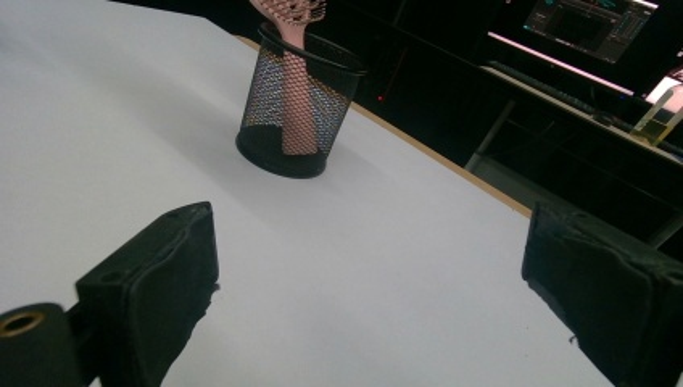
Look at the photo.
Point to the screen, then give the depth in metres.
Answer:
(591, 28), 1.31 meters
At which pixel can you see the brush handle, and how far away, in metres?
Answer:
(297, 97), 0.26 meters
